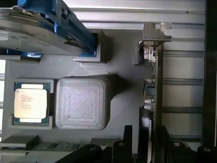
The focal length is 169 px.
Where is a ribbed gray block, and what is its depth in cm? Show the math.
Position in the image: (83, 103)
Endpoints: (56, 101), (110, 104)
Span in pixels = √((110 − 56)² + (104 − 101)²) = 54 px
True span ≈ 2.9 cm
Depth = focal length × true span / span in pixels = 169 × 2.9 / 54 = 9.1 cm
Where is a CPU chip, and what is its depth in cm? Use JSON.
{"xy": [31, 104], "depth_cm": 21.3}
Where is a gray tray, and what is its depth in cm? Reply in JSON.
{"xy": [124, 90], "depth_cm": 22.8}
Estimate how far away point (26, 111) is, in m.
0.213
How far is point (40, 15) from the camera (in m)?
0.090
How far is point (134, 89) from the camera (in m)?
0.228
